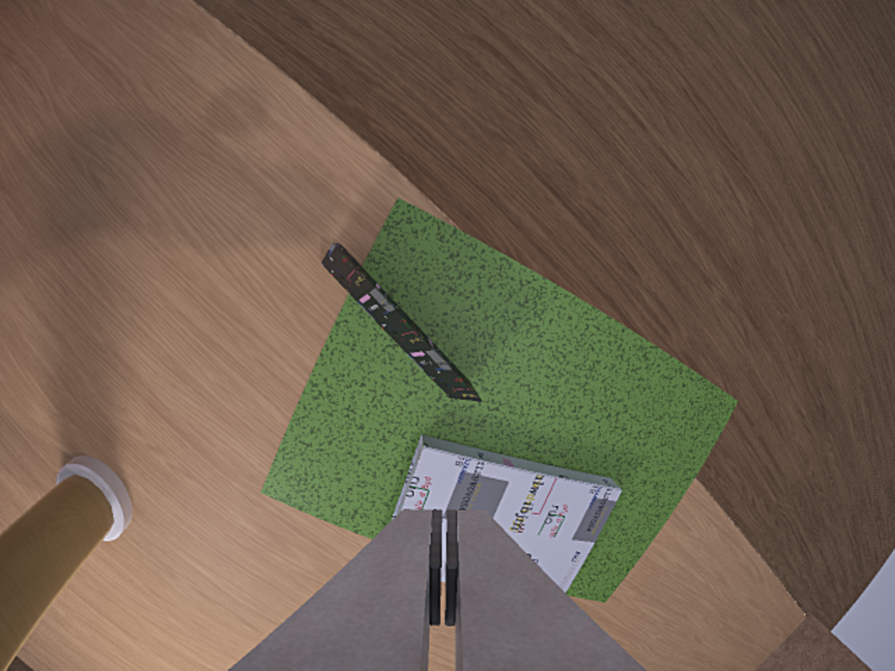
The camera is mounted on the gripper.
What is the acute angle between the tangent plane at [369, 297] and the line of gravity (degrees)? roughly 23°
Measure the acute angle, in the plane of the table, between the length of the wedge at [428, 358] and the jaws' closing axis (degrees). roughly 47°
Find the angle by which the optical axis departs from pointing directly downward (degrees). roughly 13°
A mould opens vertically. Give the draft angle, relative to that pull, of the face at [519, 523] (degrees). roughly 90°
